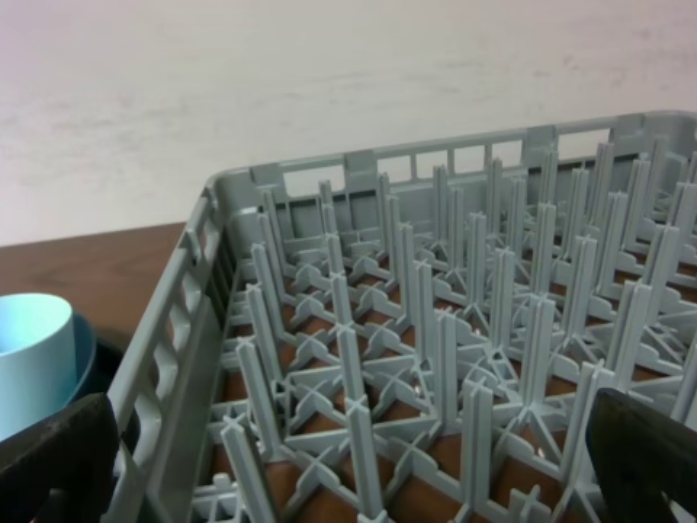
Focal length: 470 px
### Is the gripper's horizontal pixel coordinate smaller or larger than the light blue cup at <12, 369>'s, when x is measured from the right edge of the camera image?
smaller

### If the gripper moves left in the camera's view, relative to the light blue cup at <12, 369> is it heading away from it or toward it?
toward it

